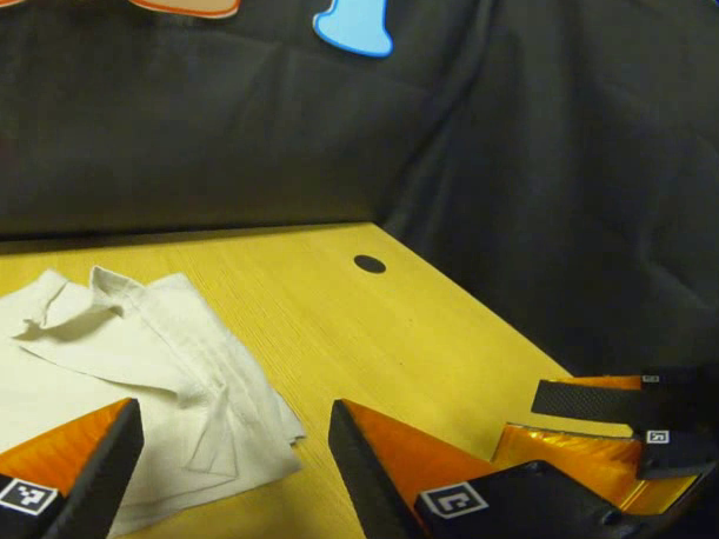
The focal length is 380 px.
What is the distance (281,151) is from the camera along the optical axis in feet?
1.336

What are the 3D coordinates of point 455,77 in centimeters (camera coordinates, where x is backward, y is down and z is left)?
(-53.0, -34.1, -18.1)

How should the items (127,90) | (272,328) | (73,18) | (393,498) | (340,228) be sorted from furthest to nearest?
(340,228) > (272,328) > (127,90) > (73,18) > (393,498)

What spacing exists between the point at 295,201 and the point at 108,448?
1.421 feet

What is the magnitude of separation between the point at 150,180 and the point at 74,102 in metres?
0.125

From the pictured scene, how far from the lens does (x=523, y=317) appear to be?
27.76 inches

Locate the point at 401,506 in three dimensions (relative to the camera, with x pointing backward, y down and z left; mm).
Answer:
(-80, 69, -17)

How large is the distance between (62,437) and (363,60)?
476 mm

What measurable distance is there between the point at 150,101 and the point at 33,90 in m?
0.109

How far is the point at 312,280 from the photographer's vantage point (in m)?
0.440

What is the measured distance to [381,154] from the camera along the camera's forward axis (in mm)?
526

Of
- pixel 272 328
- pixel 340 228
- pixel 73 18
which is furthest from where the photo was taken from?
pixel 340 228

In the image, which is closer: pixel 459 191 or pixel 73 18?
pixel 73 18

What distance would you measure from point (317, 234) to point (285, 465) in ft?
1.273

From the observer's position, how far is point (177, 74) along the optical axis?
0.263 metres

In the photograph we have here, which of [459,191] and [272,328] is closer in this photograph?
[272,328]

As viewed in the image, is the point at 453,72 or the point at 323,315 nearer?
the point at 323,315

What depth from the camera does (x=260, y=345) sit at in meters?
0.313

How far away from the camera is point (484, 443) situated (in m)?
0.314

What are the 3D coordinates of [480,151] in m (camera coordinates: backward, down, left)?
(-0.648, -0.237, -0.238)

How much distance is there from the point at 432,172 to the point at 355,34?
336mm

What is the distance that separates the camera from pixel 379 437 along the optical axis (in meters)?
0.121

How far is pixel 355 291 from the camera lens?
0.459 meters
